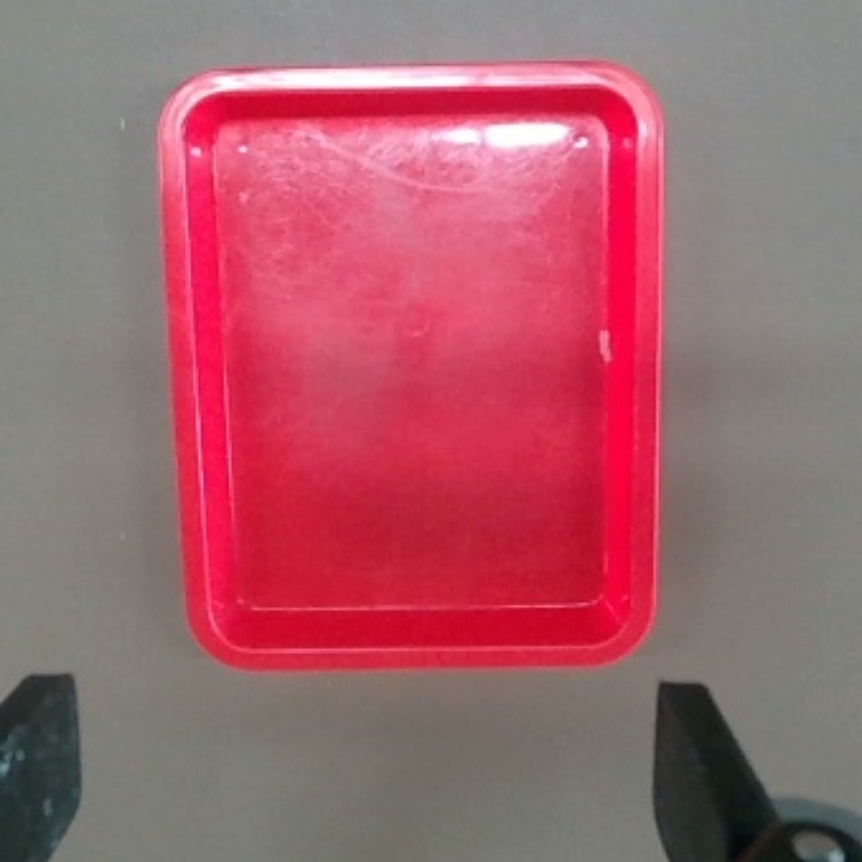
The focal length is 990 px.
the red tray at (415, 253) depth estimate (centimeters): 55
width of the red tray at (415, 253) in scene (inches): 10
